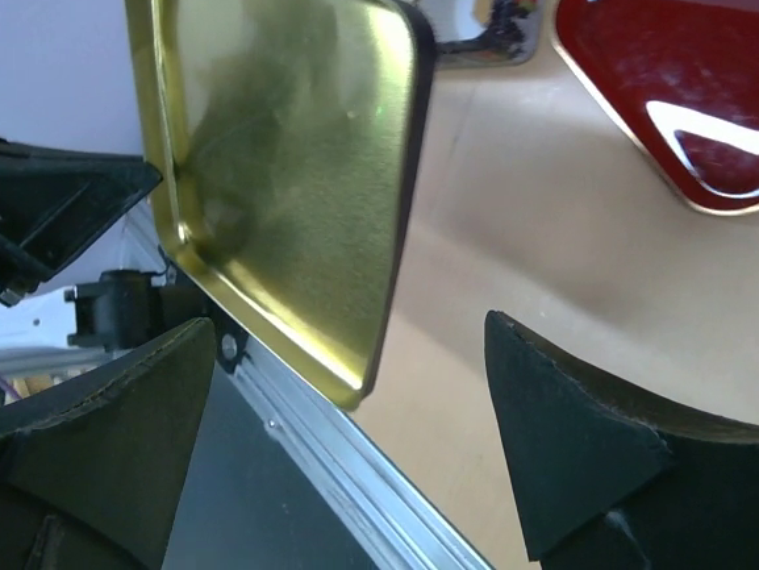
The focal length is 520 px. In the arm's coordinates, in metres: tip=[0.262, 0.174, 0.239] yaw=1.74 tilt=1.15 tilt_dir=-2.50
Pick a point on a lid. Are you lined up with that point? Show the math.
Lid: pixel (283, 77)
Spot straight below the gripper: (625, 306)
Gap right in the picture ≈ -0.062 m
Gap up in the picture ≈ 0.100 m
Picture right, in the arm's axes = (cos(yaw), sin(yaw)) = (cos(1.74), sin(1.74)) = (-0.168, 0.986)
Picture up, in the arm's axes = (-sin(yaw), cos(yaw)) = (-0.986, -0.168)
Move = gap right × picture right + gap up × picture up = -0.062 × (-0.168, 0.986) + 0.100 × (-0.986, -0.168) = (-0.088, -0.078) m
Goal = tip + move = (0.262, 0.174) + (-0.088, -0.078) = (0.174, 0.096) m
Length of the move = √((-0.088)² + (-0.078)²) = 0.118 m
Lined up (within 0.02 m)? 0.118 ≥ 0.02, so no
